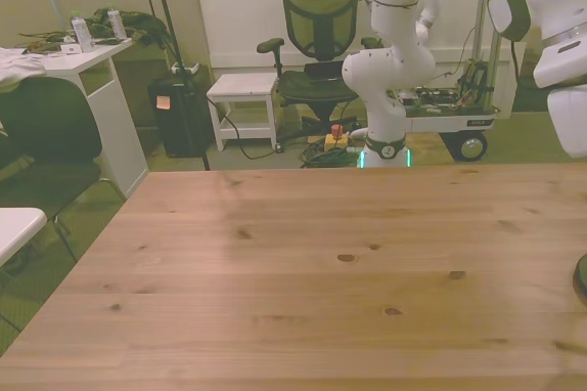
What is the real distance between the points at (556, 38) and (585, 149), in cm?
12.9
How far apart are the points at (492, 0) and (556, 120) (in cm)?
20.2
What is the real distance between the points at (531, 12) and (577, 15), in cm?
6.3
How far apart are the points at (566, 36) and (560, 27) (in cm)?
1.2
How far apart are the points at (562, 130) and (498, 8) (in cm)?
19.4
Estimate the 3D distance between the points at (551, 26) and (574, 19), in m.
0.02
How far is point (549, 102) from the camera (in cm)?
42.6
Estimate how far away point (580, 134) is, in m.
0.41
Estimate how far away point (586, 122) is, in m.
0.40
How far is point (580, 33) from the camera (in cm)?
42.2
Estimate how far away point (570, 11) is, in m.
0.42
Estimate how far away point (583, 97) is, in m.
0.40
